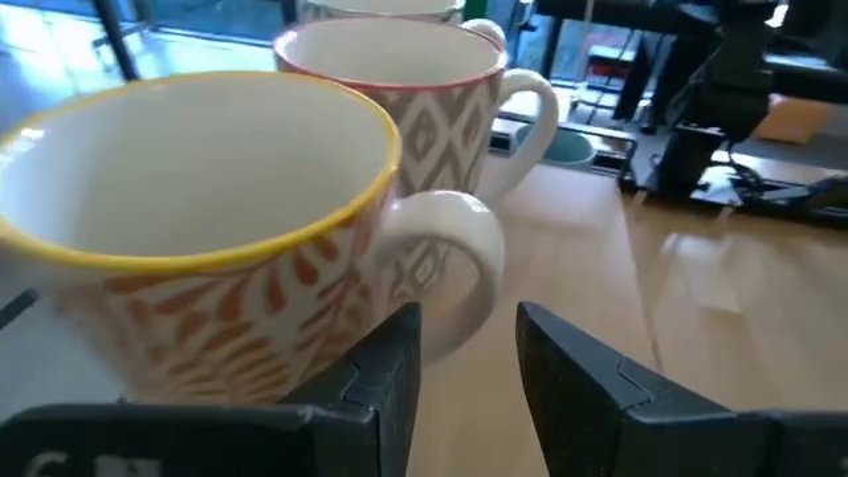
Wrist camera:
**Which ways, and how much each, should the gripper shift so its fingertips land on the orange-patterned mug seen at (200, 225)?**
Left: 7.7cm / up: 1.7cm / forward: 2.3cm.

